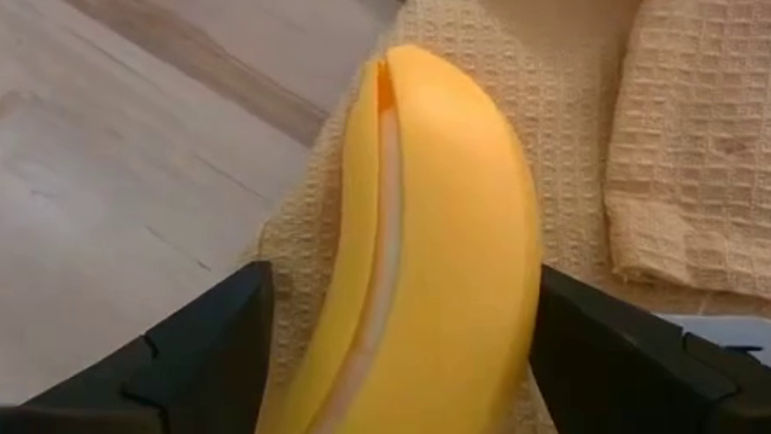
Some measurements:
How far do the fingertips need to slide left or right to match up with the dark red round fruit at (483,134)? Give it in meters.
This photo doesn't show any dark red round fruit.
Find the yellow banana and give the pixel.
(410,279)
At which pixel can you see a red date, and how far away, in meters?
This image doesn't seem to have a red date in it.
